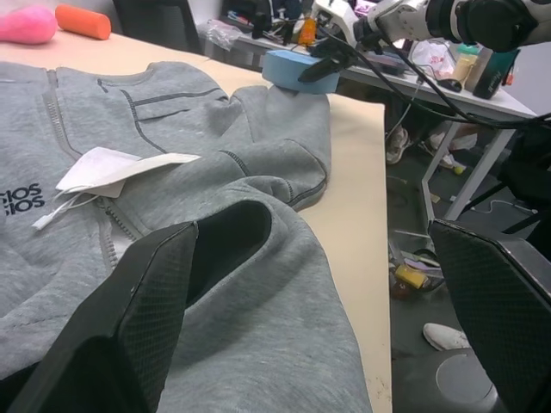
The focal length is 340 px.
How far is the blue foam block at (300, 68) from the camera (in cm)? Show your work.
Actual size ≈ 5.3 cm
Endpoints: (296, 89), (304, 55)
Size in the image = √((304 − 296)² + (89 − 55)²) = 35 px
Depth = focal length × actual size / size in the image = 340 × 5.3 / 35 = 51.5 cm
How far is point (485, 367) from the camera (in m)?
0.075
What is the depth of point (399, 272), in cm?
117.3
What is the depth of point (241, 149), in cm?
30.7
